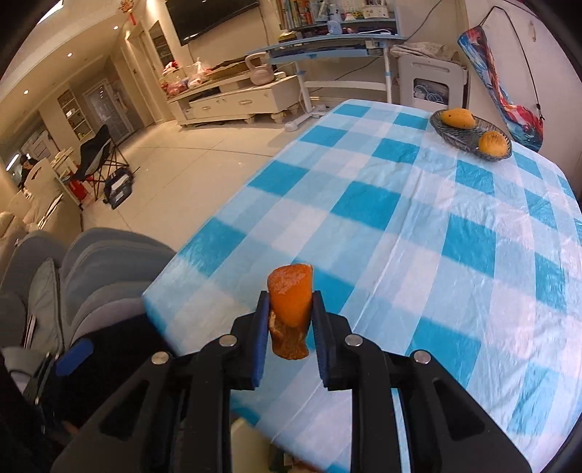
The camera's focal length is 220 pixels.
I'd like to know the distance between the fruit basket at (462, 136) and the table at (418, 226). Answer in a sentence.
A straight line from the fruit basket at (462, 136) to the table at (418, 226) would be 21.6 cm long.
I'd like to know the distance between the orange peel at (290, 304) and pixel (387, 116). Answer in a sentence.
A straight line from the orange peel at (290, 304) to pixel (387, 116) would be 35.6 cm long.
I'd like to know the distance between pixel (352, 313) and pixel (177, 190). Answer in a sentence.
A straight line from pixel (352, 313) to pixel (177, 190) would be 136.3 cm long.
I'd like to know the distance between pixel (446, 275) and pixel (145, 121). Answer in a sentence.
A straight line from pixel (446, 275) to pixel (145, 121) would be 493.3 cm long.
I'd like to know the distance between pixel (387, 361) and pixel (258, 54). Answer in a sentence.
A straight line from pixel (387, 361) to pixel (258, 54) would be 163.3 cm long.
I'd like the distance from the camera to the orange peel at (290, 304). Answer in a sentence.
The orange peel at (290, 304) is at a depth of 11.0 cm.
